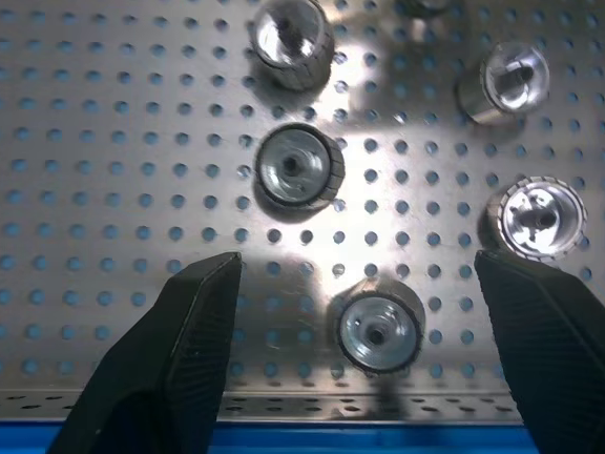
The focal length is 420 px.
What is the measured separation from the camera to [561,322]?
0.07m

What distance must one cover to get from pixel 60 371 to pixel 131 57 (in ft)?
0.50

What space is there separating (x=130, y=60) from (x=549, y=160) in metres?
0.21

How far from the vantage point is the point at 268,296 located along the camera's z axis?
7.46 inches

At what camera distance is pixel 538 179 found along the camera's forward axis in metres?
0.17

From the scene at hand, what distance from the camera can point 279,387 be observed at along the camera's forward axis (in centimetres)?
18.5

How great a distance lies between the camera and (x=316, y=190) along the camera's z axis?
0.17 metres

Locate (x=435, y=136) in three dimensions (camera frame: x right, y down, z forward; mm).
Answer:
(66, -45, 201)

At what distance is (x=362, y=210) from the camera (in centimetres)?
19.6

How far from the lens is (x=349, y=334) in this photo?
0.552 ft

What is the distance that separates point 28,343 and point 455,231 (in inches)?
7.96

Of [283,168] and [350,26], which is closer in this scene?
[283,168]

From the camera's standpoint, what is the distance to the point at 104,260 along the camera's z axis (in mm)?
191

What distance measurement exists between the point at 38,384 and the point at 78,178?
0.308 feet

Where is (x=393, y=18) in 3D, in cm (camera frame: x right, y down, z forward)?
(4.7, -10.7, 21.0)

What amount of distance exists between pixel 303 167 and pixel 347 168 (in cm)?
3.3

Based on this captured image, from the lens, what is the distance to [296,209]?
19.3cm

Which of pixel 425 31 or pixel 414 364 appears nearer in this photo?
pixel 414 364

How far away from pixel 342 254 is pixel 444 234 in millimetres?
50

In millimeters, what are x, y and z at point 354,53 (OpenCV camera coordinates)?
(26, -88, 207)
